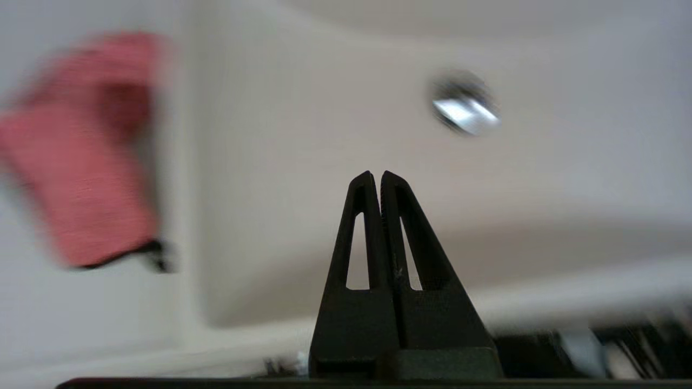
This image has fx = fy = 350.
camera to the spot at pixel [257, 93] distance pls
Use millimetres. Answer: approximately 343 millimetres
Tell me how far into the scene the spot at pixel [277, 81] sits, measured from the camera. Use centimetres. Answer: approximately 35.4 centimetres
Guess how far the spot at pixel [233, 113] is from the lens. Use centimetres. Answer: approximately 32.0 centimetres
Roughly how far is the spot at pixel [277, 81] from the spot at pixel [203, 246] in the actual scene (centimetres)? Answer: approximately 18.3 centimetres
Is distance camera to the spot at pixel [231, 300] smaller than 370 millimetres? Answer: yes
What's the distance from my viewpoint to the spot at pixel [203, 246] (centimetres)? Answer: approximately 26.4 centimetres
